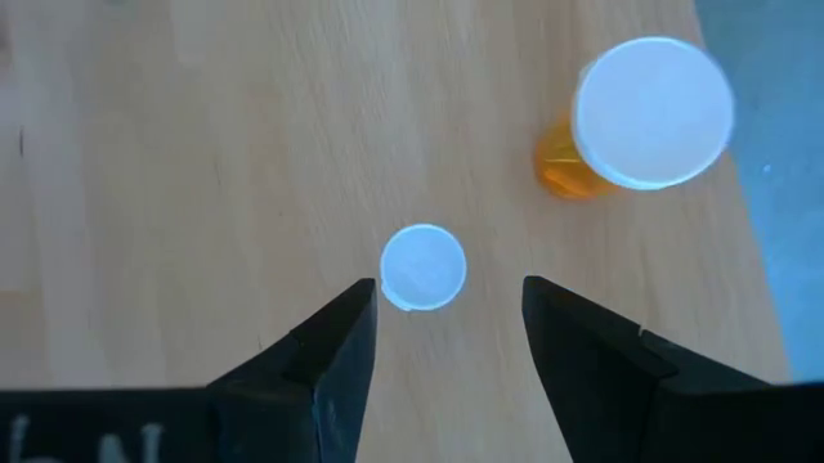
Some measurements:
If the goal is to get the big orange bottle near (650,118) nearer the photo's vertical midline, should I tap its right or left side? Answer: Right.
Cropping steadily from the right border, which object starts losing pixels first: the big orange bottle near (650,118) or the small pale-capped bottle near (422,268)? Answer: The big orange bottle.
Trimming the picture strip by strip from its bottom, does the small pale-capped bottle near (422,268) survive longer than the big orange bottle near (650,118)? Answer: No.
